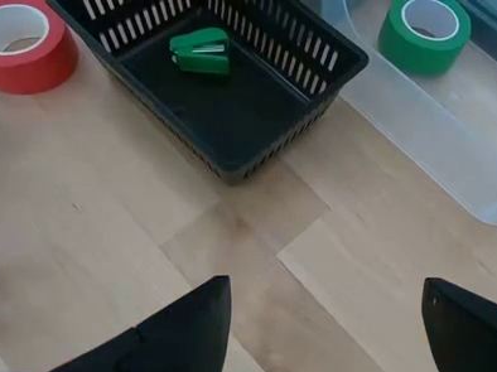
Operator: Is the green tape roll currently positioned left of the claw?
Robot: no
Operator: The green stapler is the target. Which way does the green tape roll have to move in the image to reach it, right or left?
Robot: left
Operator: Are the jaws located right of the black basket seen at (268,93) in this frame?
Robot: yes
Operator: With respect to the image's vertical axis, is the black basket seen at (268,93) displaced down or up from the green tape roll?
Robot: down
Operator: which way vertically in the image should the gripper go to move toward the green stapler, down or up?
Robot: up
